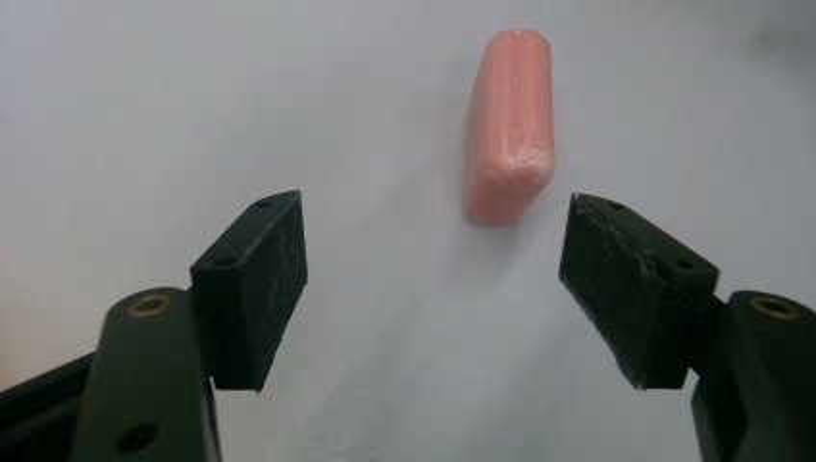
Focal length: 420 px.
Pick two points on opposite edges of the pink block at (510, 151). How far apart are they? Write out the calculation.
Actual size ≈ 8.6 cm
Edges: (510, 29), (510, 224)
Size in pixels = 224 - 29 = 195 px
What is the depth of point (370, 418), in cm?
17.2
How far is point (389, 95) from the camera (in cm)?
23.2
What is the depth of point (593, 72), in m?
0.245
